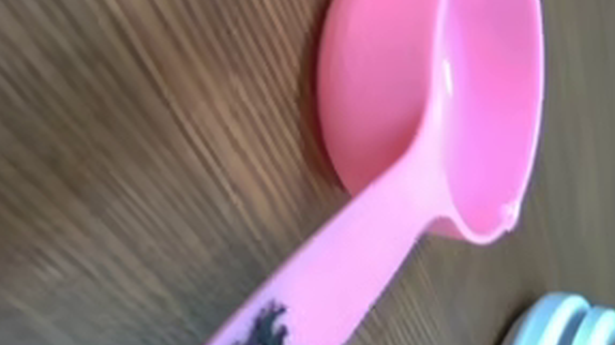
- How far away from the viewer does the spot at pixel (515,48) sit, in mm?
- 181 millimetres
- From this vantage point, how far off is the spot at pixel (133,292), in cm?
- 11.8 centimetres
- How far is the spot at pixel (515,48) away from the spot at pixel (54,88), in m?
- 0.121 metres
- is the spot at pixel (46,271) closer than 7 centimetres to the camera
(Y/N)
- N
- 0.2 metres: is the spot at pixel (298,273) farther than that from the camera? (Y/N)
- N
